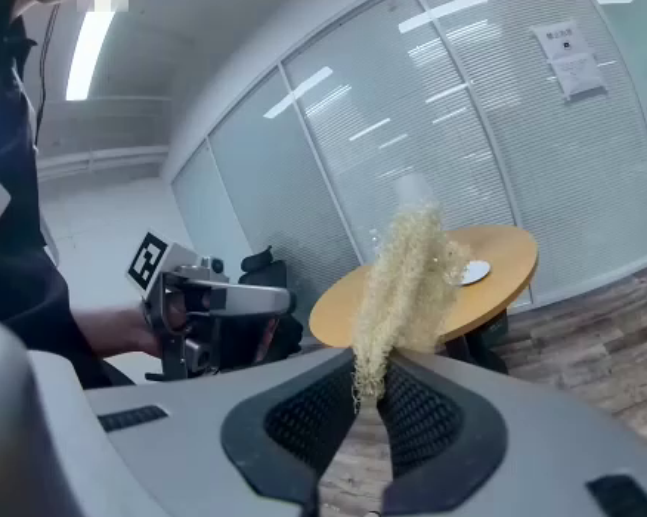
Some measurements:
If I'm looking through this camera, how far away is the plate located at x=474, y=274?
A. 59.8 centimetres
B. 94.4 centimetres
A
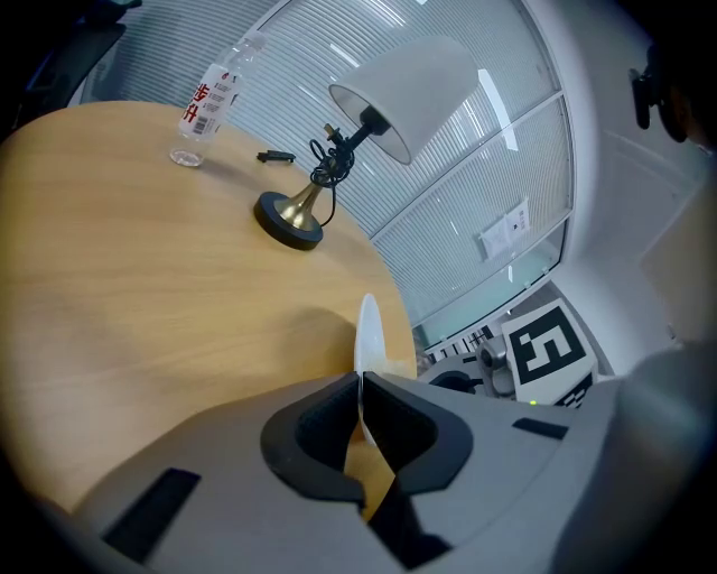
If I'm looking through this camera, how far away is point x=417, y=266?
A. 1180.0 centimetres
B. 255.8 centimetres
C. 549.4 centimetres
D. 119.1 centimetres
D
